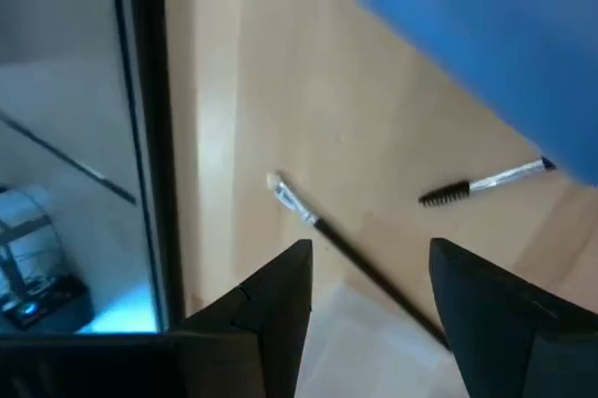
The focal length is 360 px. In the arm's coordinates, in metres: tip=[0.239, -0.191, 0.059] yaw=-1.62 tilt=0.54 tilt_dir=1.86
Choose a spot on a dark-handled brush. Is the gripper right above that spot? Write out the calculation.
Dark-handled brush: at (357, 260)
Going straight down, the gripper lands at: (442, 172)
Offset right in the image: about -0.040 m
Offset up in the image: about -0.064 m
Image right, in the arm's axes = (cos(yaw), sin(yaw)) = (cos(-1.62), sin(-1.62)) = (-0.049, -0.999)
Image up, in the arm's axes = (-sin(yaw), cos(yaw)) = (0.999, -0.049)
Move = offset right * image right + offset up * image up = -0.040 * (-0.049, -0.999) + (-0.064) * (0.999, -0.049) = (-0.062, 0.043) m
Goal = tip + move = (0.239, -0.191) + (-0.062, 0.043) = (0.177, -0.148) m
Distance to move = sqrt((-0.062)^2 + 0.043^2) = 0.075 m
Lined up (within 0.02 m)? 0.075 >= 0.02, so no
